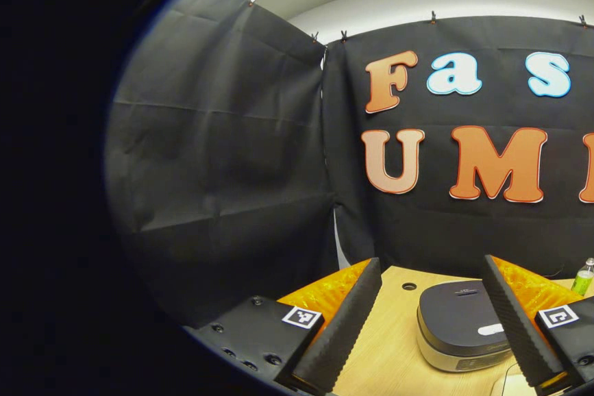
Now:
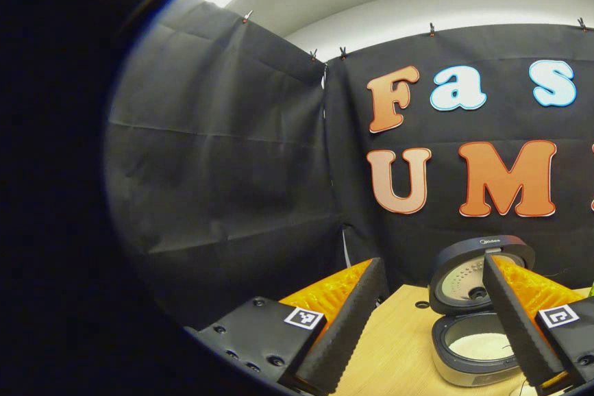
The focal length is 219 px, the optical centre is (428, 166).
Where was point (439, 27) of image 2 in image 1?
[440, 15]
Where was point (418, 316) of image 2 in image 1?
[404, 298]
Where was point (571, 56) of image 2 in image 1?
[568, 50]
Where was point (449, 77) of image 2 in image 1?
[447, 63]
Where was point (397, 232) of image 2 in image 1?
[387, 212]
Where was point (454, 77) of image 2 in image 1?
[452, 63]
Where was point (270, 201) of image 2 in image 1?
[264, 178]
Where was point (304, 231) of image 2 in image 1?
[296, 208]
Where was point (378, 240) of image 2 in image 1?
[368, 219]
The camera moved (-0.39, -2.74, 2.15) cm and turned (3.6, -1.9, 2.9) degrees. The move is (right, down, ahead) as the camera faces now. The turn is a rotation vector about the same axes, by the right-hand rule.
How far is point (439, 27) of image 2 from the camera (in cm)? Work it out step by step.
In image 1: (440, 15)
Lens distortion: too large to triangulate
Estimated depth ~ 90.3 cm
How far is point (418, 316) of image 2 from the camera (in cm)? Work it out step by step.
In image 1: (404, 298)
Lens distortion: too large to triangulate
Estimated depth ~ 60.4 cm
